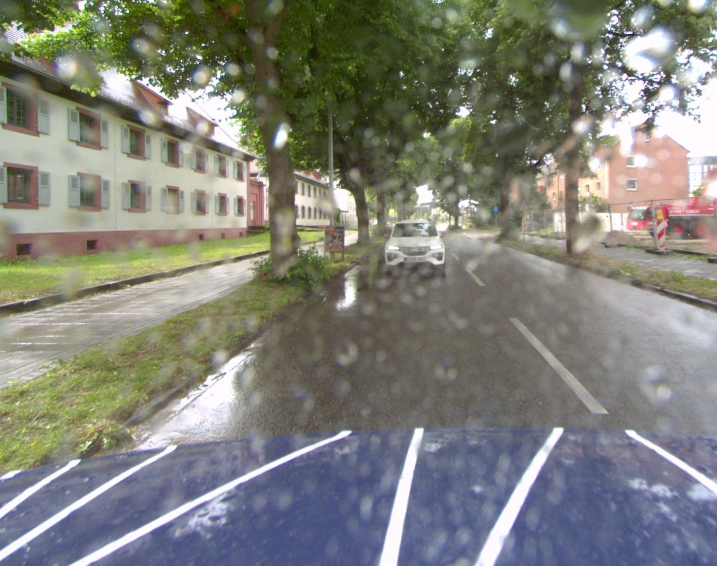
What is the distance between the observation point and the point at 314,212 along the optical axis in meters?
59.2

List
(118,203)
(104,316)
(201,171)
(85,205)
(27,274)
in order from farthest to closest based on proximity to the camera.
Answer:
(201,171) > (118,203) > (85,205) > (27,274) > (104,316)

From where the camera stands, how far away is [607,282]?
32.3ft

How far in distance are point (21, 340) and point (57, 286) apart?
11.4 ft

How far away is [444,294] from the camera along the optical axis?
28.8ft

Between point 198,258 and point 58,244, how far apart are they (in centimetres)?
775

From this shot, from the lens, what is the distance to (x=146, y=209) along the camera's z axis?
24630mm

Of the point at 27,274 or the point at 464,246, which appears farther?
the point at 464,246

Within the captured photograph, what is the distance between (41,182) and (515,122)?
22.3 m

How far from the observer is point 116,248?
2254 centimetres

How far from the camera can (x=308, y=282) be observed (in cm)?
881

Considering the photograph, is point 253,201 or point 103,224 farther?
point 253,201

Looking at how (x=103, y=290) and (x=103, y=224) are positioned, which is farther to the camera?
(x=103, y=224)

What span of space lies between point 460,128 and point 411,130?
31136 mm

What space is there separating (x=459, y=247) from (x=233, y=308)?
1568cm

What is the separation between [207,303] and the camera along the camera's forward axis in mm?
8284

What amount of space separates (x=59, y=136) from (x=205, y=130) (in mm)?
13774

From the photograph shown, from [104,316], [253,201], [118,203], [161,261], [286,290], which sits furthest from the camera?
[253,201]

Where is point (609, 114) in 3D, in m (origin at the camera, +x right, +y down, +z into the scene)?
(10.33, -6.81, 14.73)

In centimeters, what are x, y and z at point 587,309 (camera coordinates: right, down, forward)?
(413, 50, 699)

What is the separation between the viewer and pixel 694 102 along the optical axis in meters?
11.8

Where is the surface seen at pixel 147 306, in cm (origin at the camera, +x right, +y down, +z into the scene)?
(-369, 35, 826)

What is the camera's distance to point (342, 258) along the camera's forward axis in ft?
53.0
